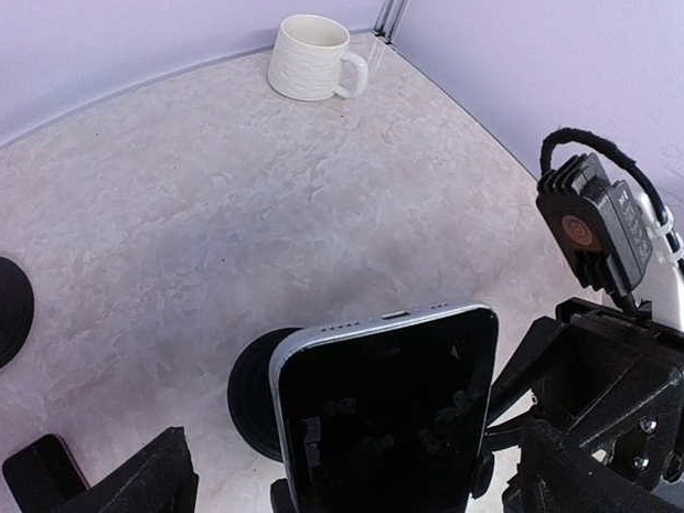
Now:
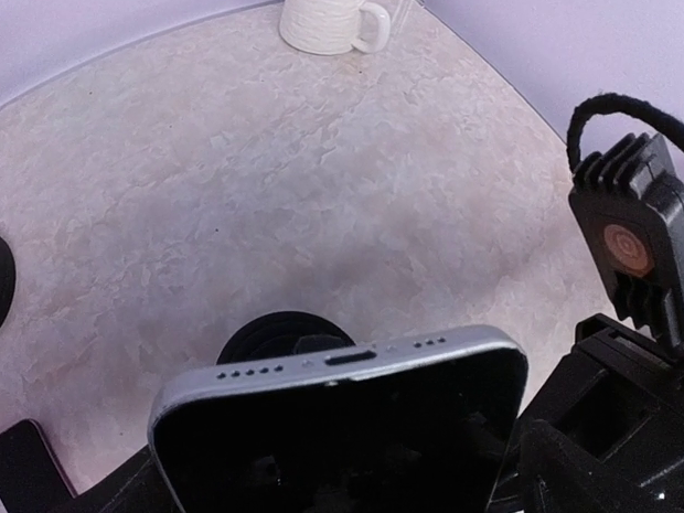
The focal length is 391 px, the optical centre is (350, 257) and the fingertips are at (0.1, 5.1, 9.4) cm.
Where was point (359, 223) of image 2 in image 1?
[347, 251]
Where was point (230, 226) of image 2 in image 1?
[234, 256]
